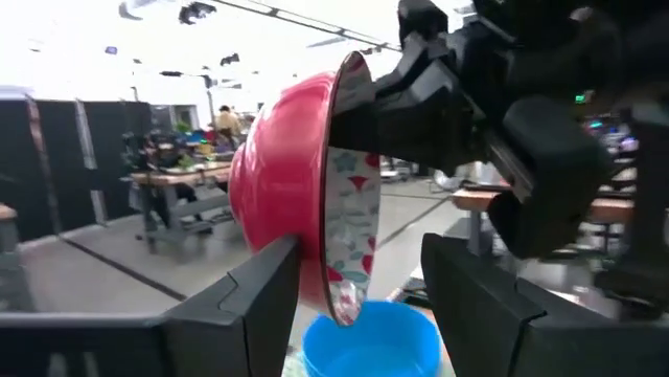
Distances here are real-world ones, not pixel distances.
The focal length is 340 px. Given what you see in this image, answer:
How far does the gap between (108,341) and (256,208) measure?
0.087 meters

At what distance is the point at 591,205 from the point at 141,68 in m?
5.392

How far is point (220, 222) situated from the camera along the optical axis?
14.877 feet

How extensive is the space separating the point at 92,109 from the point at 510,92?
205.69 inches

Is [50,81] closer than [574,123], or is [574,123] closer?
[574,123]

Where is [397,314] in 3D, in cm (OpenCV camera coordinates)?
(6.1, 12.3, 33.8)

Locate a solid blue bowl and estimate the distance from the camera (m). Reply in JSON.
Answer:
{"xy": [371, 337], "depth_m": 0.341}

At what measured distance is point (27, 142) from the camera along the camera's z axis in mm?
3806

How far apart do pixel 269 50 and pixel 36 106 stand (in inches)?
117.29

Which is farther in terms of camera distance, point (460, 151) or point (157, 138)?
point (157, 138)

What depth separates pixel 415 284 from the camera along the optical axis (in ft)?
2.458

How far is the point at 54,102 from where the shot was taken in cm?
399.7

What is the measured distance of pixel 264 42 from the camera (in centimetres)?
506.3

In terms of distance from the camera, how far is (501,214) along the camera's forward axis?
0.165m

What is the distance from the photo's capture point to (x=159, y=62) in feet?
15.050

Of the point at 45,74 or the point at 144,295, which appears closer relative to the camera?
the point at 144,295

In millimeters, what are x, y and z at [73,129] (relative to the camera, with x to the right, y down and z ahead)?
(-3223, -762, 4105)

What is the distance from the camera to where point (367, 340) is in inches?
13.40
